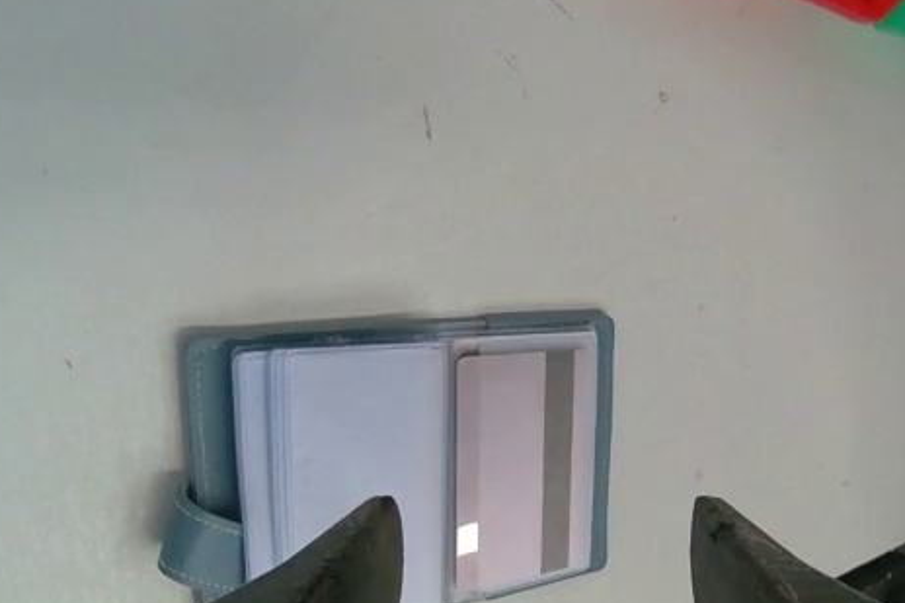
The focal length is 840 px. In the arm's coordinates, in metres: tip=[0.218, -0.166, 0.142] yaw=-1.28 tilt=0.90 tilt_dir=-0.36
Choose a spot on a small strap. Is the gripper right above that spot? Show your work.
Small strap: at (199, 559)
Spot straight below the gripper: (289, 405)
Gap right in the image ≈ -0.030 m
Gap up in the image ≈ -0.040 m
Image right, in the arm's axes = (cos(yaw), sin(yaw)) = (cos(-1.28), sin(-1.28)) = (0.287, -0.958)
Image up, in the arm's axes = (-sin(yaw), cos(yaw)) = (0.958, 0.287)
Move = gap right * image right + gap up * image up = -0.030 * (0.287, -0.958) + (-0.040) * (0.958, 0.287) = (-0.047, 0.017) m
Goal = tip + move = (0.218, -0.166) + (-0.047, 0.017) = (0.171, -0.149) m
Distance to move = sqrt((-0.047)^2 + 0.017^2) = 0.050 m
Lined up (within 0.02 m)? 0.050 >= 0.02, so no
